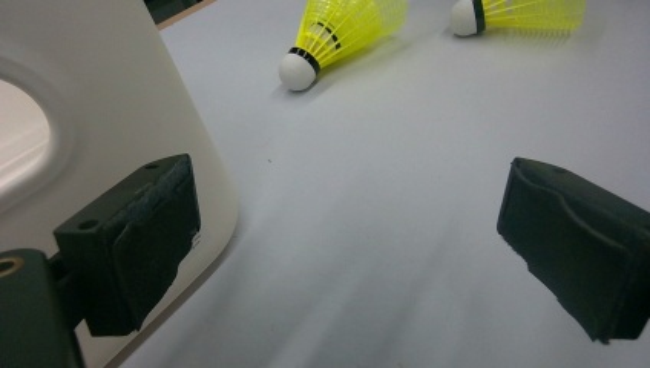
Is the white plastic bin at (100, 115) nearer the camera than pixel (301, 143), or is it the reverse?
The white plastic bin at (100, 115), I think.
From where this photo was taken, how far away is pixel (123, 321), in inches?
About 2.6 inches from the camera.
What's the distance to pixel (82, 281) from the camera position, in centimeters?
Somewhere near 6.2 centimeters.
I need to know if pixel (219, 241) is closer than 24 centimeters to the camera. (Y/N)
Y.
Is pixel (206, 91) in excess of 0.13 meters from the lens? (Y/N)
Y.
